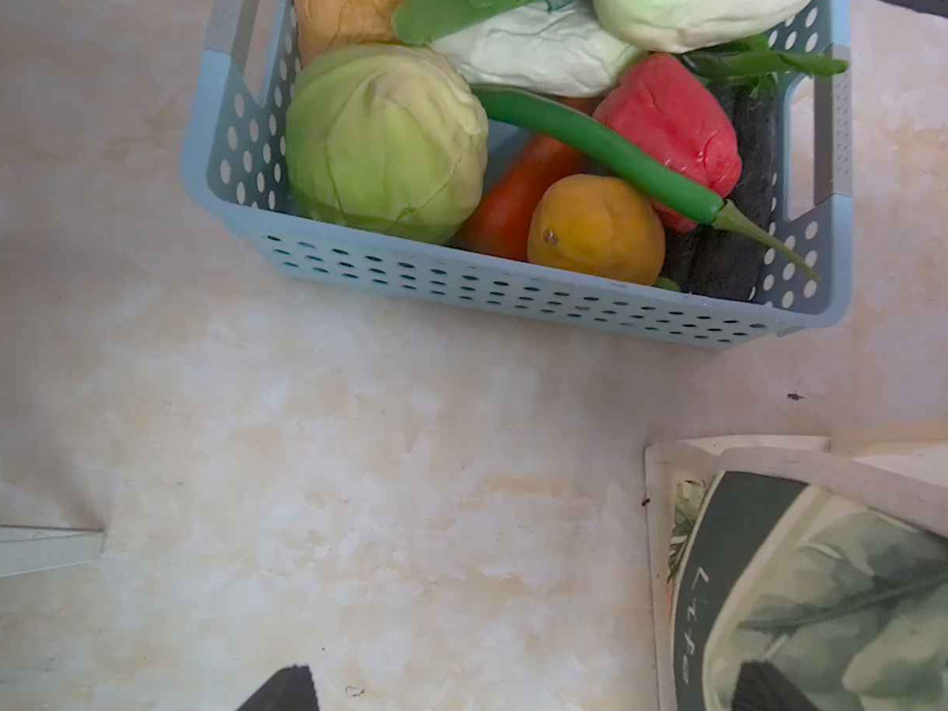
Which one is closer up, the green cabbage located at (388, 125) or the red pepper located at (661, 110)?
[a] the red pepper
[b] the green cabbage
b
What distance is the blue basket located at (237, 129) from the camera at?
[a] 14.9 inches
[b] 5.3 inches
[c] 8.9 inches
c
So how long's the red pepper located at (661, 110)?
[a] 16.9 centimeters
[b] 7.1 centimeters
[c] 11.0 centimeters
b
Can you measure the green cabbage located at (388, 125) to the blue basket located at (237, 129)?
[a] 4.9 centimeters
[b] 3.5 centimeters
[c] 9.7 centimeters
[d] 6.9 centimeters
d
